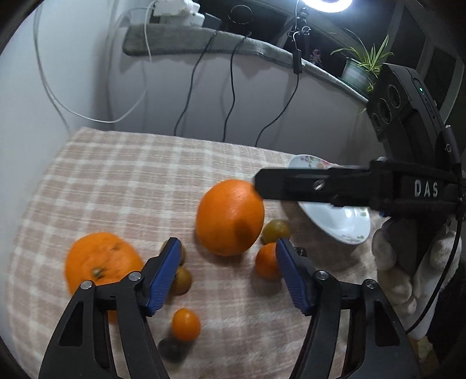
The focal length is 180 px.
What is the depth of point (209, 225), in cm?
14.4
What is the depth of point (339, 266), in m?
0.200
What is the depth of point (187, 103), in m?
0.409
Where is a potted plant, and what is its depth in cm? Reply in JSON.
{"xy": [356, 77], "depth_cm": 40.5}
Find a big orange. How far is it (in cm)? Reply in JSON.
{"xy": [230, 211], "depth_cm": 14.5}
